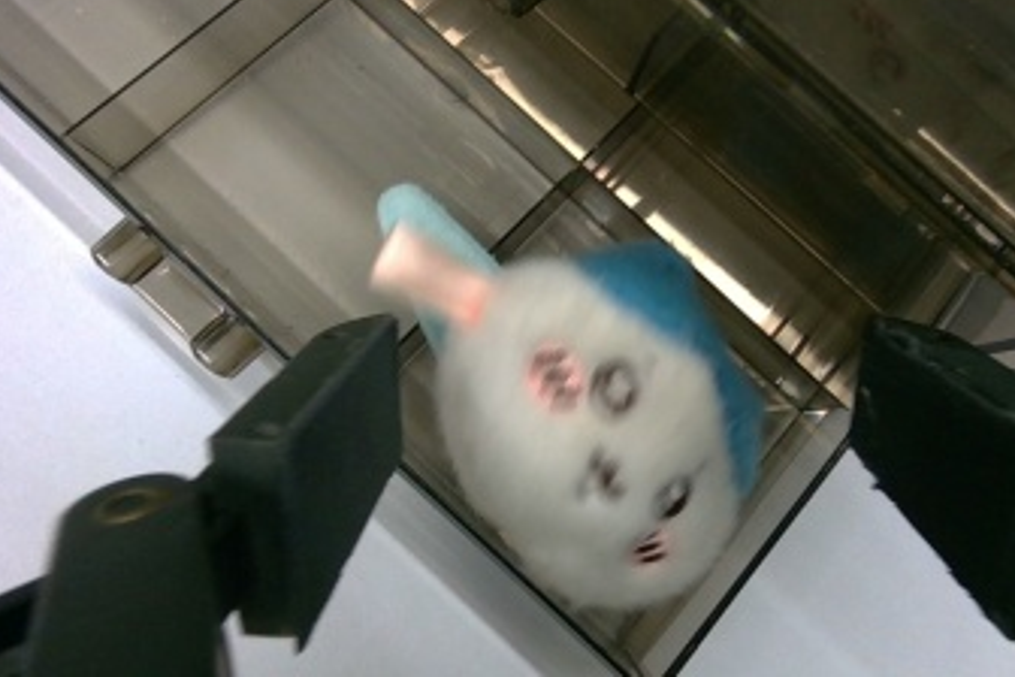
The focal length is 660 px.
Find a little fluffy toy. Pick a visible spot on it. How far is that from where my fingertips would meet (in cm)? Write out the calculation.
Where the fingertips would meet: at (621, 351), depth ≈ 11.2 cm
Little fluffy toy: at (596, 418), depth ≈ 10.0 cm
Forward = object depth − fingertip depth = 10.0 − 11.2 = -1.2 cm
Right of the fingertips ≈ -0.5 cm
Down from the fingertips ≈ 1.0 cm
Distance = √(forward² + right² + down²) = √((-1.2)² + (-0.5)² + 1.0²) = 1.6 cm
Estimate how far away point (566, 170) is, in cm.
15.2
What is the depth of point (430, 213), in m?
0.099
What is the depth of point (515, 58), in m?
0.155
